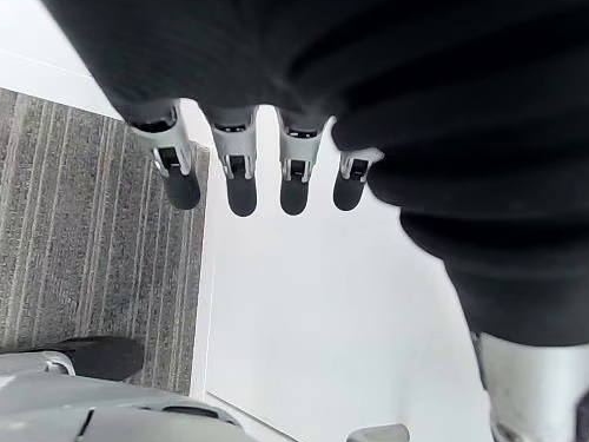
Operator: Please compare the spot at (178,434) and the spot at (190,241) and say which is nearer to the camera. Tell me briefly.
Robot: the spot at (178,434)
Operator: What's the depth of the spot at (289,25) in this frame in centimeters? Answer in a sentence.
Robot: I'd say 5.2 centimeters.
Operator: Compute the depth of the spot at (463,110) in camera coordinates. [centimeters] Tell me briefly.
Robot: Somewhere near 4.5 centimeters.
